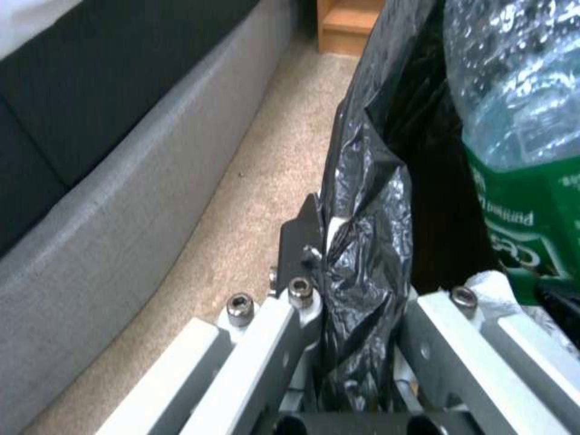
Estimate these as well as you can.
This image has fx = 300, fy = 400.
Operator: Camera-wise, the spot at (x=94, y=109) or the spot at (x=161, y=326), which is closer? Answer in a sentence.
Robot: Looking at the spot at (x=94, y=109) and the spot at (x=161, y=326), what sits nearer the lens is the spot at (x=94, y=109).
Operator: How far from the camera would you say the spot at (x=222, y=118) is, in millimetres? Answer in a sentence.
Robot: Seen from the camera, the spot at (x=222, y=118) lies at a depth of 540 mm.
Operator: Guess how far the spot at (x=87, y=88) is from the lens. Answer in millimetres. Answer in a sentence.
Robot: The estimated depth of the spot at (x=87, y=88) from the camera is 328 mm.
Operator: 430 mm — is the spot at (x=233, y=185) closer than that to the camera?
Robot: no
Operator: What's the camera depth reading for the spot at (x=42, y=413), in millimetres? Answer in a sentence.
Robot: From the lens, the spot at (x=42, y=413) is about 389 mm away.
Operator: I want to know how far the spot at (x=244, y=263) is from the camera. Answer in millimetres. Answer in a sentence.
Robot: The camera sees the spot at (x=244, y=263) at a depth of 478 mm.
